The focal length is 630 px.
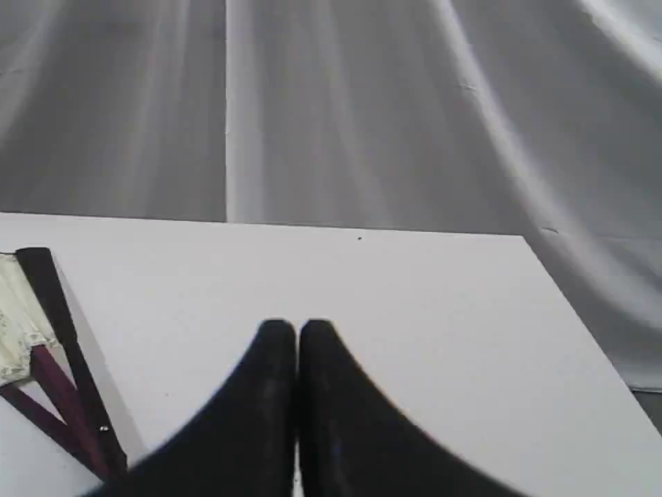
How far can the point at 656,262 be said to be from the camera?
1438 mm

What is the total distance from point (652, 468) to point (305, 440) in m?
0.385

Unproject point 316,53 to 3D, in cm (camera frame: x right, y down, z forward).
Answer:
(-2.7, -36.4, 115.5)

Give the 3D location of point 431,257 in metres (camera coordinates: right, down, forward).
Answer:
(0.101, 0.008, 0.642)

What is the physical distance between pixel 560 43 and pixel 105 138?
0.902m

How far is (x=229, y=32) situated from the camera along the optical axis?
3.721ft

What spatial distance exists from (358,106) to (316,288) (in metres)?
0.706

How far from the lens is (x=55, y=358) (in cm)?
43.6

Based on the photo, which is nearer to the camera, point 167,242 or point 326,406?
point 326,406

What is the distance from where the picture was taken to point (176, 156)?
124.6 centimetres

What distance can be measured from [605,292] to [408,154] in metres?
0.582

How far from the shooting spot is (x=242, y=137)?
1222 millimetres

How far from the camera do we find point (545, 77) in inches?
47.90

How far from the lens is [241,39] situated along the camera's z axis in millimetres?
1141

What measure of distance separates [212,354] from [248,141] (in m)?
0.807

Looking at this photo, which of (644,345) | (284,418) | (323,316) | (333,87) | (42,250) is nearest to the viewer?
(284,418)

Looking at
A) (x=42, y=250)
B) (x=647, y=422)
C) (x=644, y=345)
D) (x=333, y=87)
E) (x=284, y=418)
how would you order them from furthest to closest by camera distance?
(x=644, y=345) → (x=333, y=87) → (x=42, y=250) → (x=647, y=422) → (x=284, y=418)

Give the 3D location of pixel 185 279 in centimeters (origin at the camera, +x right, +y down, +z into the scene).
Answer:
(-13.4, 2.8, 57.2)

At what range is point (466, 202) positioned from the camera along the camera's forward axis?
51.46 inches

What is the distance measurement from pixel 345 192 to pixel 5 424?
942mm

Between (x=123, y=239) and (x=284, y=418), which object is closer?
(x=284, y=418)

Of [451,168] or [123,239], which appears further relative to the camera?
[451,168]

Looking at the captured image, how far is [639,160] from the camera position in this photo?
1309mm
